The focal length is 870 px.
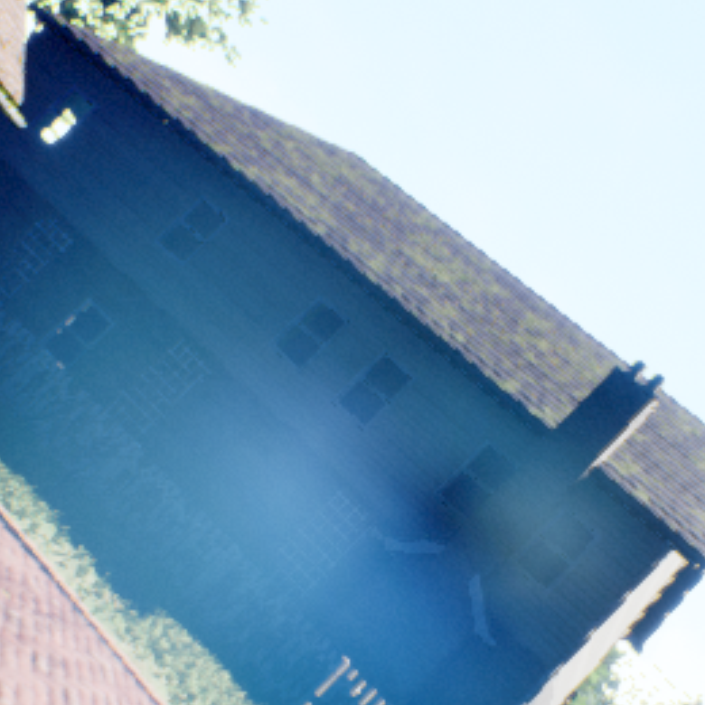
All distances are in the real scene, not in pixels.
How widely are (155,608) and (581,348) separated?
14.0 meters

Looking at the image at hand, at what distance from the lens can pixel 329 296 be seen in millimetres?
19480

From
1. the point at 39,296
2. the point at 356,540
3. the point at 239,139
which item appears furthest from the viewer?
the point at 239,139

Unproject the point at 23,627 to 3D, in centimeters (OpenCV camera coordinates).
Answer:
(-282, 240, 748)

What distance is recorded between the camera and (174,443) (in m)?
18.6

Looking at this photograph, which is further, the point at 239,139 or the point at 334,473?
the point at 239,139

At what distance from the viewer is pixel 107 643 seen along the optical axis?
29.6 ft

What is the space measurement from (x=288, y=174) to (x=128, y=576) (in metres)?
13.2

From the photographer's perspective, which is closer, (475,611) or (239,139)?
(475,611)

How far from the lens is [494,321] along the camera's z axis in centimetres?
2071

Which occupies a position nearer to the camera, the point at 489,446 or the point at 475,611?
the point at 475,611

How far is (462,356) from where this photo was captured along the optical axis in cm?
1789

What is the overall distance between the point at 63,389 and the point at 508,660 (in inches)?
368

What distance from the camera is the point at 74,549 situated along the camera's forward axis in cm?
1135

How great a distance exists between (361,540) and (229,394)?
4.43m

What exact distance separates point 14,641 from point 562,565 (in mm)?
11477

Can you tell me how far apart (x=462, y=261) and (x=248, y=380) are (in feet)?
24.8

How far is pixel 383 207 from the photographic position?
80.1ft

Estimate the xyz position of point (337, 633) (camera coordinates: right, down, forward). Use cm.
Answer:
(-27, 518, 1539)

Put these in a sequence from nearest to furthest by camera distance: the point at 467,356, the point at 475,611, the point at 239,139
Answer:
the point at 475,611, the point at 467,356, the point at 239,139

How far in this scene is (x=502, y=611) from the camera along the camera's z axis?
50.9 feet

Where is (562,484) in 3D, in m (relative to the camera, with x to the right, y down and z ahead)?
(3.97, 2.49, 15.84)

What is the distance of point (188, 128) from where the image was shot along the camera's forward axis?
22.1 m
